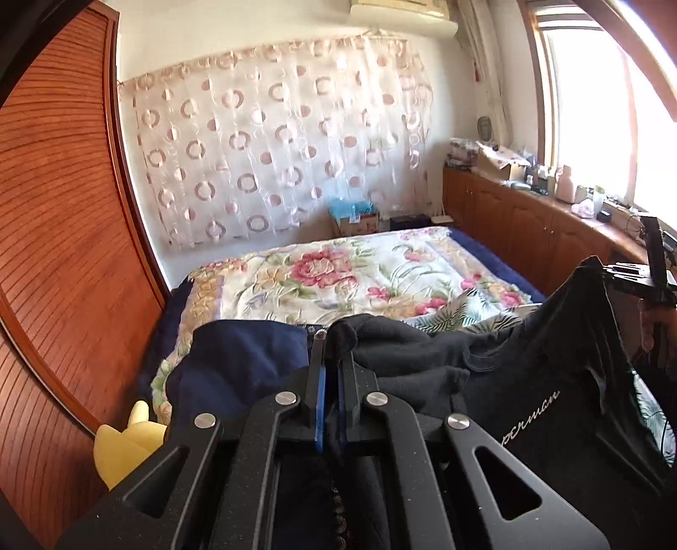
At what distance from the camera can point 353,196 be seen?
1.857 meters

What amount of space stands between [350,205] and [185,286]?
121.9 cm

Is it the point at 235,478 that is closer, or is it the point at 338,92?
the point at 235,478

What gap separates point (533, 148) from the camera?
1.286m

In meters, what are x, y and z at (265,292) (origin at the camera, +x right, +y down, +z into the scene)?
(-0.245, 0.013, 0.971)

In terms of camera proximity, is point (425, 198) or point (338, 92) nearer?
point (338, 92)

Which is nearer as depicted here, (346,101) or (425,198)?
(346,101)

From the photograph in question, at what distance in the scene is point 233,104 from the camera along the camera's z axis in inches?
53.18

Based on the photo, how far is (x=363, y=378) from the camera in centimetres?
9.0

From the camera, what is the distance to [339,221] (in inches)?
68.14

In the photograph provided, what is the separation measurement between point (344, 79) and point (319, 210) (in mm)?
992

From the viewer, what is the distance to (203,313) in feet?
2.886

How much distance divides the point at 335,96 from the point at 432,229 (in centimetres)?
111.1

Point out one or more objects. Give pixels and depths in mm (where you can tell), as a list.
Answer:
- yellow toy (123, 444)
- black T-shirt (550, 406)
- wooden wardrobe (64, 254)
- circle-patterned curtain (275, 148): 1580 mm
- navy garment (237, 364): 248 mm

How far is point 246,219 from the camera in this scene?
5.911 ft

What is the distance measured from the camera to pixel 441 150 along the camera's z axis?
5.799 feet

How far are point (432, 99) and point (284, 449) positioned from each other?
7.316 ft

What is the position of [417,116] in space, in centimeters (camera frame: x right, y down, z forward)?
(63.5, -128.5, 159.2)
